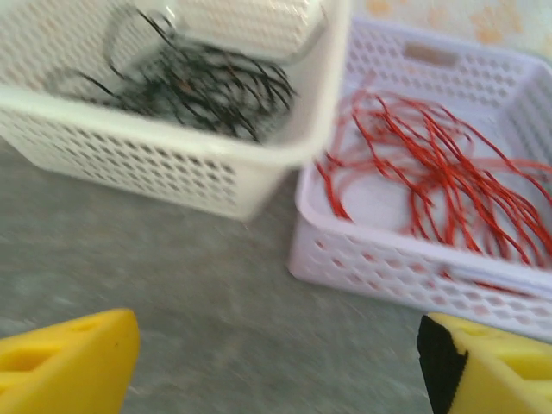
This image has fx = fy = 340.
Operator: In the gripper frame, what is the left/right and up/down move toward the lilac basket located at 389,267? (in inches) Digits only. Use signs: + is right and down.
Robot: [2.7, 2.0]
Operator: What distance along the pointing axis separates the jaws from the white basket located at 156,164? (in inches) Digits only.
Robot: 5.3
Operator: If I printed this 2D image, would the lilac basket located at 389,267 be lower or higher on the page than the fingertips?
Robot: higher
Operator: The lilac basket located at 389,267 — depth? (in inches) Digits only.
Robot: 8.1
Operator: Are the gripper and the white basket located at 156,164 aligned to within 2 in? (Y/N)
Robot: N
